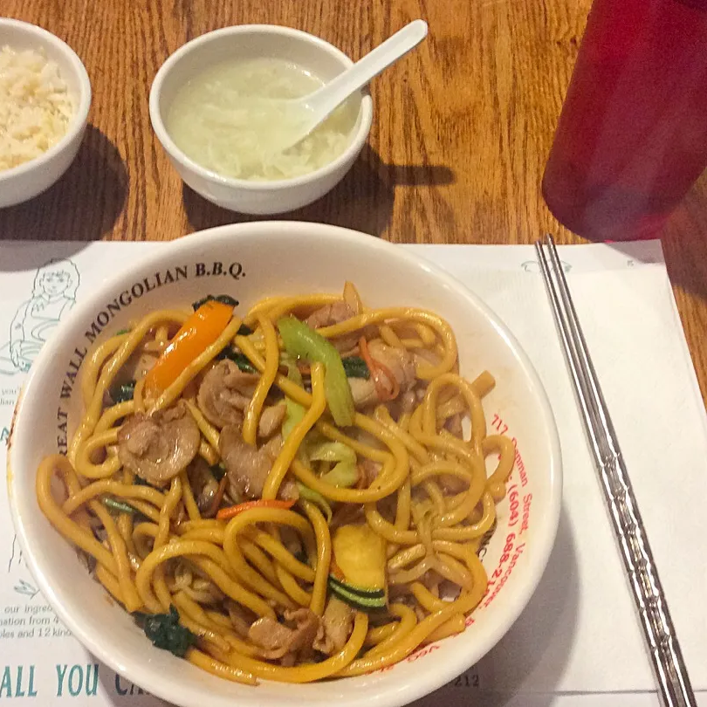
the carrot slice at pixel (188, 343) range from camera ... 37.9 cm
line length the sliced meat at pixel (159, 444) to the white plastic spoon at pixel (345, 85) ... 21.1 cm
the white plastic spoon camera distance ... 45.9 cm
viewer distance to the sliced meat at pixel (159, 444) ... 35.9 cm
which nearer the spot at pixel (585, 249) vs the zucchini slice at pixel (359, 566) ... The zucchini slice at pixel (359, 566)
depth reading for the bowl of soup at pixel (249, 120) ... 47.8 cm
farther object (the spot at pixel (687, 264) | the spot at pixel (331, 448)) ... The spot at pixel (687, 264)
